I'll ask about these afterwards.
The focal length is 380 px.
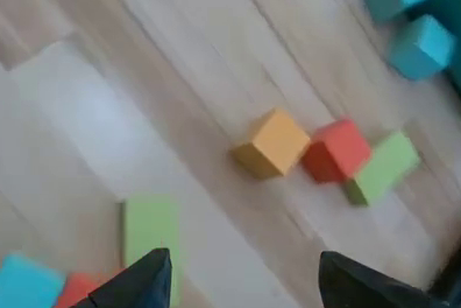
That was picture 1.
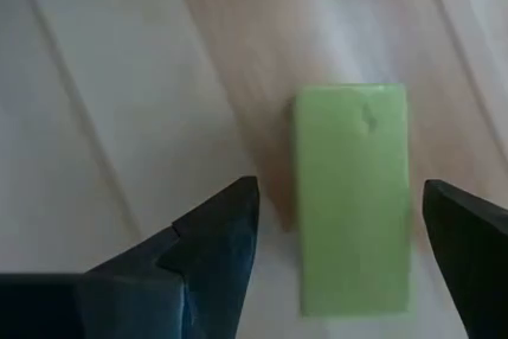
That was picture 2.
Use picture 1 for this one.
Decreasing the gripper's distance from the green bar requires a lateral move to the left.
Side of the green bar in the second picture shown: right.
